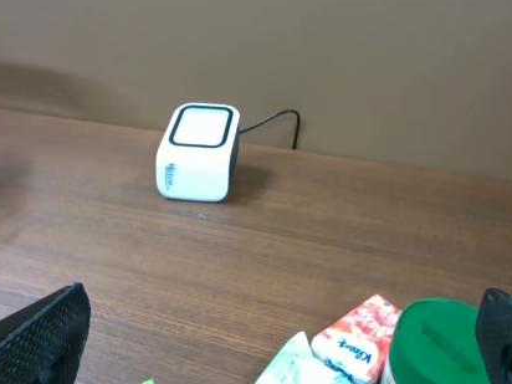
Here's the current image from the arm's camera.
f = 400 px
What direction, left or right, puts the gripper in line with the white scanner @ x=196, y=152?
left
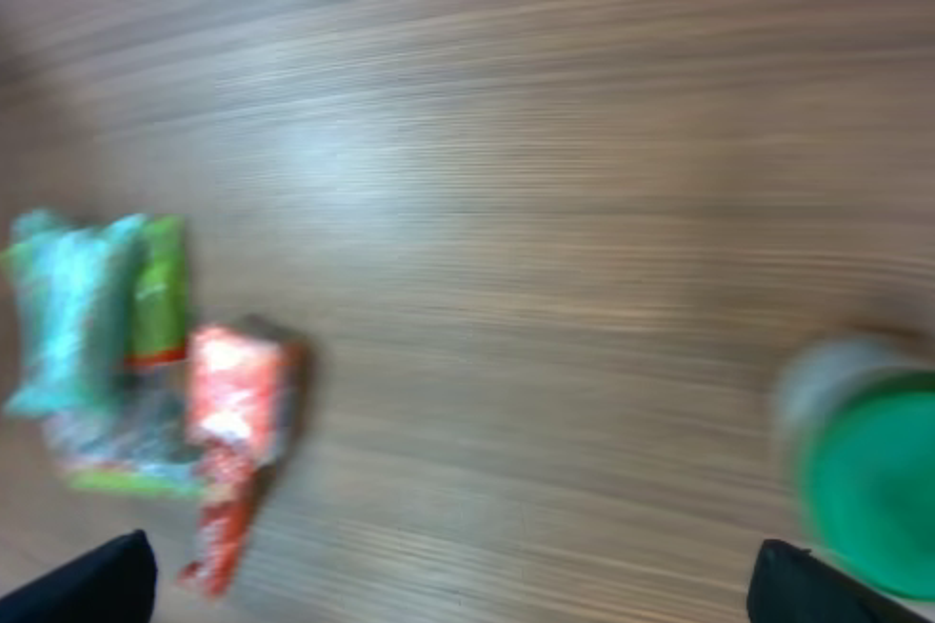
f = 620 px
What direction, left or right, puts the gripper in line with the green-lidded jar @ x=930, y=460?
right
